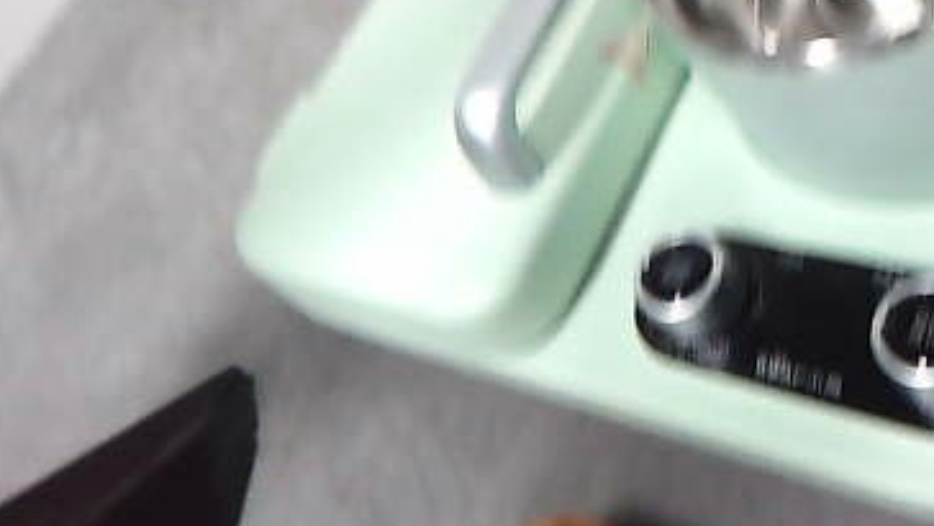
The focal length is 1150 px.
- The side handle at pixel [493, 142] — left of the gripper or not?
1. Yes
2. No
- 1. Yes
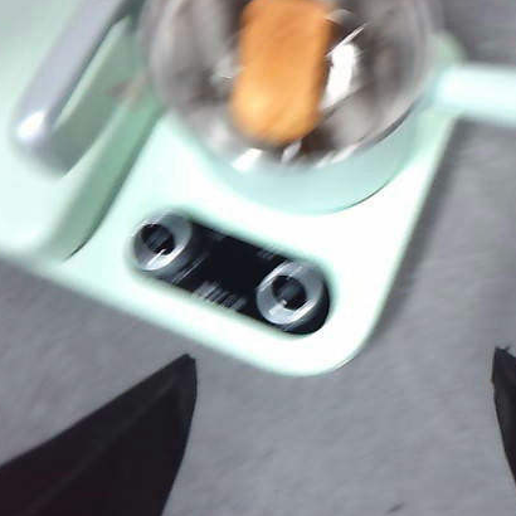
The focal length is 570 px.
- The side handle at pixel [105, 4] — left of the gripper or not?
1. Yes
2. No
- 1. Yes
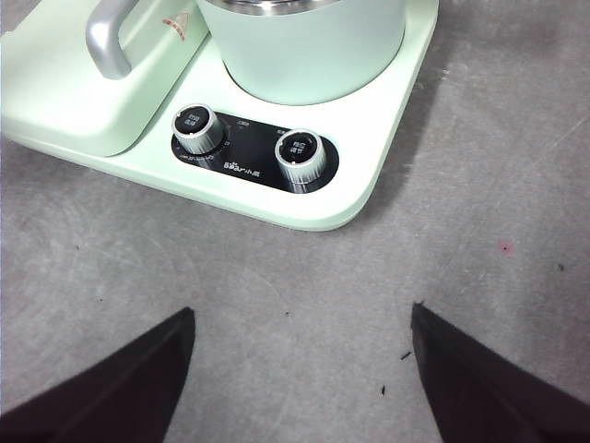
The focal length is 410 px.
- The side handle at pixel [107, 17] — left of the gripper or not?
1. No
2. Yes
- 2. Yes
